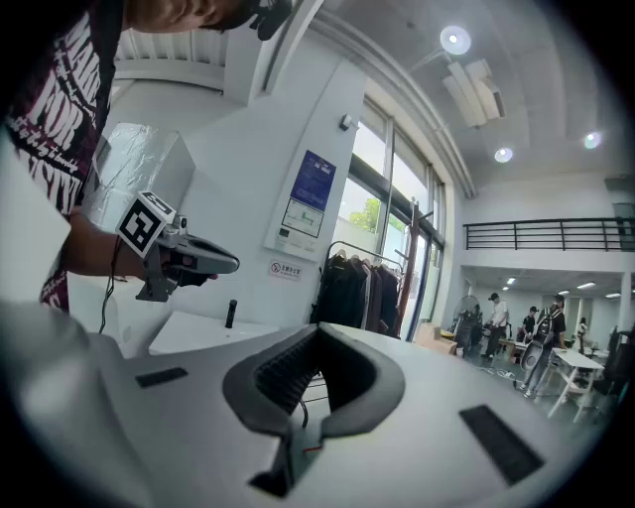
the surface at column 350, row 189 or the surface at column 399, row 221 farther away = the surface at column 399, row 221
the surface at column 404, row 231 or the surface at column 341, row 298 farther away = the surface at column 404, row 231
the surface at column 434, row 317 or the surface at column 296, row 317 farther away = the surface at column 434, row 317
lens-to-surface at column 315, row 228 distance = 112 centimeters
estimated 3D distance, the surface at column 399, row 221 to the surface at column 341, row 298 = 188 centimeters
distance the surface at column 350, row 189 to the surface at column 404, row 231 = 128 centimeters
point-to-point distance the surface at column 315, row 228–the surface at column 434, row 317 = 380 centimeters
